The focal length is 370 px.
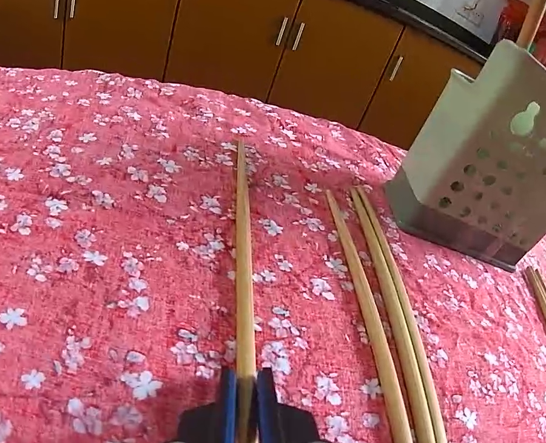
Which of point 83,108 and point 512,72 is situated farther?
point 83,108

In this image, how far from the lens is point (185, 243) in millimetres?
167

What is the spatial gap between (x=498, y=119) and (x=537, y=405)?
0.556 feet

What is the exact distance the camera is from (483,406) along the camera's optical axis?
150mm

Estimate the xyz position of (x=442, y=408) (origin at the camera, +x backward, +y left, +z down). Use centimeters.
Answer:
(-14.4, -8.1, 8.2)

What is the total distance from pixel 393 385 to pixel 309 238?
0.09m

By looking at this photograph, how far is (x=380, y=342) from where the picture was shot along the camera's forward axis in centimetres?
15.5

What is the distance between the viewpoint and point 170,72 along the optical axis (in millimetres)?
1217

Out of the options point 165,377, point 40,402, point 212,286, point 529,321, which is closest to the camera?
point 40,402

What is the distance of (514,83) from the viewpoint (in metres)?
0.16

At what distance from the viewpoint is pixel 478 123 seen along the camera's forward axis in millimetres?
187

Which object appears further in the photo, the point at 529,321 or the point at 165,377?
the point at 529,321

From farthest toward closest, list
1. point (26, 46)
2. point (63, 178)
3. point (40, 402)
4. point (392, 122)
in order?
point (392, 122) → point (26, 46) → point (63, 178) → point (40, 402)

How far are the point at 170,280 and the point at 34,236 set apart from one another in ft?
0.22

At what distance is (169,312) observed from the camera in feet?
0.45

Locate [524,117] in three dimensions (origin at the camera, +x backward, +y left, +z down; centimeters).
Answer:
(-17.7, -14.7, -6.8)

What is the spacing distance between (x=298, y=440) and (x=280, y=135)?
0.770ft

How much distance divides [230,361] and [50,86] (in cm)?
25.8

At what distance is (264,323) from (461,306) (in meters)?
0.13

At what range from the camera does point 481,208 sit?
0.23 m

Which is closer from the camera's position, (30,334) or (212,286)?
(30,334)

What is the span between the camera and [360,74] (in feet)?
4.25

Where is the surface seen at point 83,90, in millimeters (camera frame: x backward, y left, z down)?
(-253, 143, -109)
